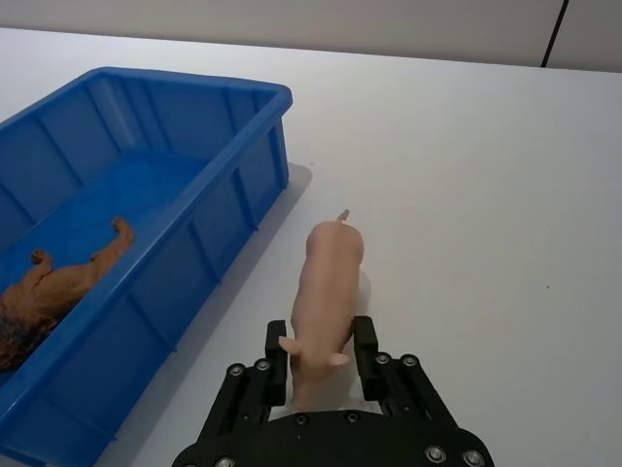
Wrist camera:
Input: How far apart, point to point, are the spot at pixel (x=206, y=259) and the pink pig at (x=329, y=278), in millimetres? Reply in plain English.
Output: The distance of the spot at pixel (x=206, y=259) from the pink pig at (x=329, y=278) is about 74 millimetres.
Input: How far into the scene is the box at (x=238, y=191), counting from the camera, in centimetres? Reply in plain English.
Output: The depth of the box at (x=238, y=191) is 23 centimetres.
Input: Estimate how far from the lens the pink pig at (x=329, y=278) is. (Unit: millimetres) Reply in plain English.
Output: Seen from the camera, the pink pig at (x=329, y=278) lies at a depth of 179 millimetres.
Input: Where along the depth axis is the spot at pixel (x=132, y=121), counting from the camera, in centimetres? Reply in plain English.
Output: The distance between the lens and the spot at pixel (x=132, y=121) is 32 centimetres.
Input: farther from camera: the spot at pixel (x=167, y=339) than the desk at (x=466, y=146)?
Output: No.
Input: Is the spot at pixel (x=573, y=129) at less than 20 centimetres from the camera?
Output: No.
